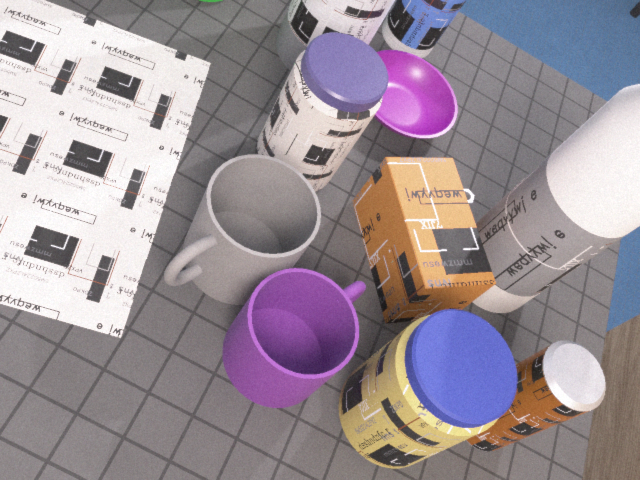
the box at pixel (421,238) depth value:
61 cm
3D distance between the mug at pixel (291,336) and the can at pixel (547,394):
21 cm
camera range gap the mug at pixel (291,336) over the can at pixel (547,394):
9 cm
